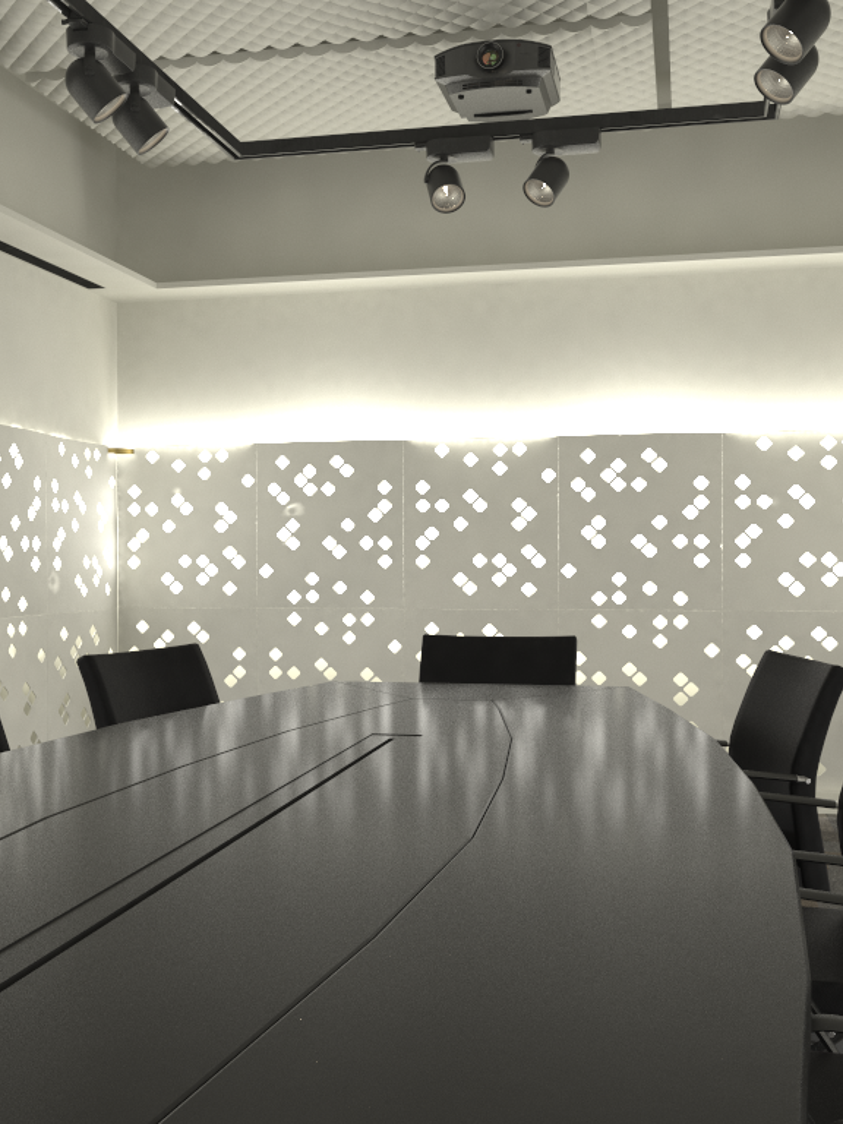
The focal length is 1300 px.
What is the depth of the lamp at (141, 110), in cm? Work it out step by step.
Opposite edges: (164, 80), (133, 149)
True span ~ 17.3 cm
Span in pixels = sqrt((164 - 133)**2 + (149 - 80)**2) = 76 px
Depth = focal length * true span / span in pixels = 1300 * 17.3 / 76 = 295.9 cm
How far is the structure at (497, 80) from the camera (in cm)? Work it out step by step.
Opposite edges: (436, 82), (559, 77)
True span ~ 35.4 cm
Span in pixels = sqrt((559 - 436)**2 + (82 - 77)**2) = 123 px
Depth = focal length * true span / span in pixels = 1300 * 35.4 / 123 = 374.1 cm
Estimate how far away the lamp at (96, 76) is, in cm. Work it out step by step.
Opposite edges: (94, 23), (94, 122)
True span ~ 20.9 cm
Span in pixels = 122 - 23 = 99 px
Depth = focal length * true span / span in pixels = 1300 * 20.9 / 99 = 274.4 cm
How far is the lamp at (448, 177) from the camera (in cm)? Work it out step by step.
Opposite edges: (452, 136), (452, 213)
True span ~ 20.1 cm
Span in pixels = 213 - 136 = 77 px
Depth = focal length * true span / span in pixels = 1300 * 20.1 / 77 = 339.4 cm
